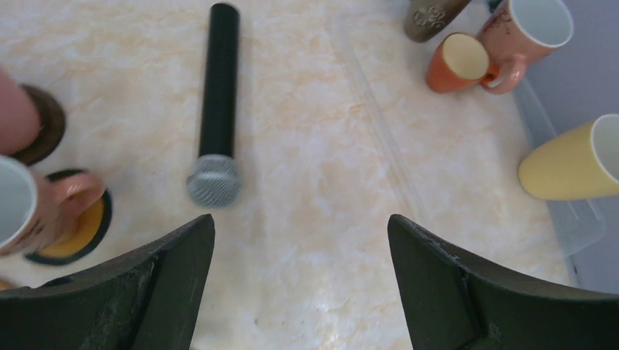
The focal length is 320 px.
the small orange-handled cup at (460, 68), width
About 0.071 meters.
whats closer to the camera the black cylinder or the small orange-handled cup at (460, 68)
The black cylinder.
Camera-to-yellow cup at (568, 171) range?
About 0.332 meters.
